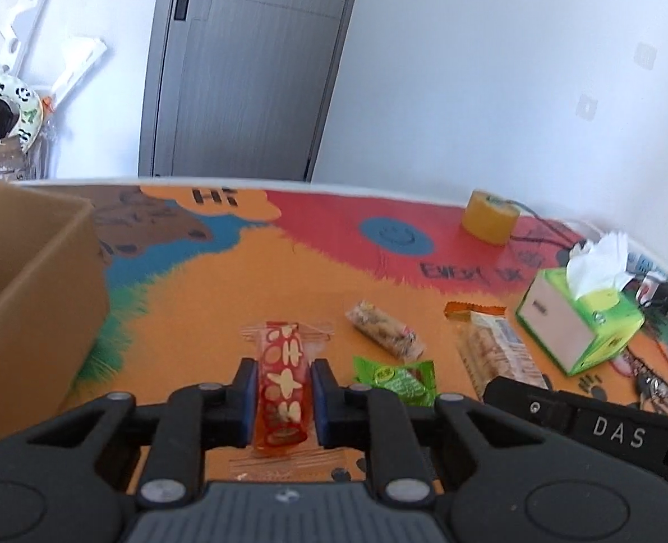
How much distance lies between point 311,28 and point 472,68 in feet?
3.097

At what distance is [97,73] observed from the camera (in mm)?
1407

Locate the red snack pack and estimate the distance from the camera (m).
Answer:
(284, 388), 0.132 m

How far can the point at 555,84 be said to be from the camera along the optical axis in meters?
0.833

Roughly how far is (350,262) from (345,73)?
1614mm

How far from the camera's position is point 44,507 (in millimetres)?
45

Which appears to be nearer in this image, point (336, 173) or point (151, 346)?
point (151, 346)

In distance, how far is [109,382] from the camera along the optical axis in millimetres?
224

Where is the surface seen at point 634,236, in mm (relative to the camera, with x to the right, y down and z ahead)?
(620, -70, 692)

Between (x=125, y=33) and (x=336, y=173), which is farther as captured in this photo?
(x=336, y=173)

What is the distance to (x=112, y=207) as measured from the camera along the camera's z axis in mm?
395

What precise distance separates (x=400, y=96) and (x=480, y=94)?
1.342 feet

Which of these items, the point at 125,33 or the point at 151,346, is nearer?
the point at 151,346

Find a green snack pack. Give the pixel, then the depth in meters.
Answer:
[395, 377], 0.260 meters

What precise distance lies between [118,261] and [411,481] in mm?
329

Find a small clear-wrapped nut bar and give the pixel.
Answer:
(383,329)

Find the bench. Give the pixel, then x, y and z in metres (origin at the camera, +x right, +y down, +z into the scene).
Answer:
(190, 321), at (-0.104, 0.036, 0.290)

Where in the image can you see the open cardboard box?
[27, 253]

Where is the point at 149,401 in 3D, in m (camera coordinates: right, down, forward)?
(-0.108, 0.078, 0.223)

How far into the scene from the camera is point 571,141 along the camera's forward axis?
2.677ft

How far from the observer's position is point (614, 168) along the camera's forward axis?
72.3 cm

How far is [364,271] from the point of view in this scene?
41.4 centimetres
